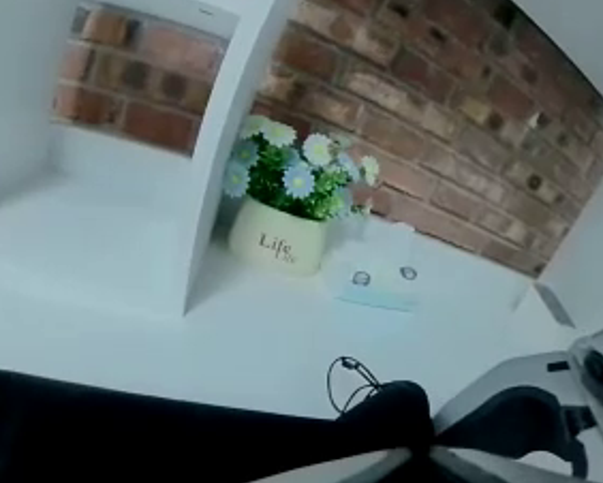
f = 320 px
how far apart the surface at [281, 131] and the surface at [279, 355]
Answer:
I get 8.9 inches.
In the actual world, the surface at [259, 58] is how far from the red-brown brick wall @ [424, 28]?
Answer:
Just about 13.7 inches.
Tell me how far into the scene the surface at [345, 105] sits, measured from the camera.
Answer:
Estimated at 20.6 inches.
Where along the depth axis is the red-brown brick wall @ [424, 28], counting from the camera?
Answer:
Roughly 18.5 inches.
